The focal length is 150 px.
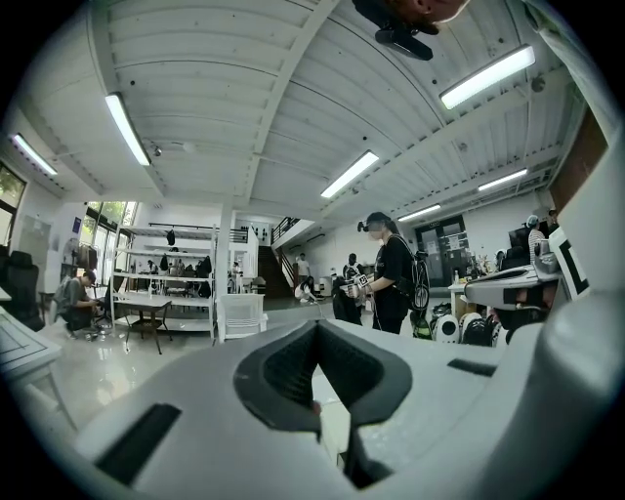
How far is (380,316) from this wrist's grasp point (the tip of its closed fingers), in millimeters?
1160

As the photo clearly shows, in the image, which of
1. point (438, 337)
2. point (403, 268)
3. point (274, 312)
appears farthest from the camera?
point (274, 312)

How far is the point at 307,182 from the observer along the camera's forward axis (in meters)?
2.83

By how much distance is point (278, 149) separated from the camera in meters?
1.95

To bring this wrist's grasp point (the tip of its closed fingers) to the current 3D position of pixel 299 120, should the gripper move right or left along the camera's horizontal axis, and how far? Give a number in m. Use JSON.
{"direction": "left", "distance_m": 0.178}

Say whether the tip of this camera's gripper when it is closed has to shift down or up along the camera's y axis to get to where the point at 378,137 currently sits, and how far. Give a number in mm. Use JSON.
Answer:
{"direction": "up", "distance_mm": 1665}

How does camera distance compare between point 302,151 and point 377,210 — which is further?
point 377,210

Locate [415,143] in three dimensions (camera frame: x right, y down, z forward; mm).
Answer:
(1587, -1645, 1728)

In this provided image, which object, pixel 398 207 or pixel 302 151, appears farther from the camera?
pixel 398 207

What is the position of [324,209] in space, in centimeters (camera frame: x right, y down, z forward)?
(32.6, -110.6, 404.9)

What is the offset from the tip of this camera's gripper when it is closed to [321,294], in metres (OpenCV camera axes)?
(0.310, 1.612, 5.145)

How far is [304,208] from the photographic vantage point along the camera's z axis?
395.1 cm

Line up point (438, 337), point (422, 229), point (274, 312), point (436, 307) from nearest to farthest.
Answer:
point (438, 337)
point (436, 307)
point (274, 312)
point (422, 229)

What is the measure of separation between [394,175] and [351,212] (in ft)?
6.14

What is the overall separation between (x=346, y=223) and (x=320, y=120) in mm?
3484

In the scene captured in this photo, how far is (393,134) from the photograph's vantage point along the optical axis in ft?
5.38

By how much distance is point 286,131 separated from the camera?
1.64 metres

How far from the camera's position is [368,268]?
162.63 inches

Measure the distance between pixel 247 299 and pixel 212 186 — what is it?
253.8 cm

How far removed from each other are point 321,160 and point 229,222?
92.21 inches

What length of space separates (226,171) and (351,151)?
2.16 m

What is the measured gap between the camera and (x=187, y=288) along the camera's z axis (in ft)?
8.63

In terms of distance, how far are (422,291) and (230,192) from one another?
3648 mm

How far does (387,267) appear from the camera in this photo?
101.4cm

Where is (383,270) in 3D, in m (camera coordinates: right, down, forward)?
(0.539, 0.170, 1.066)

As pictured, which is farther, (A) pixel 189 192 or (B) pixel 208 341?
(A) pixel 189 192

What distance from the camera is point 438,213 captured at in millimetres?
4179
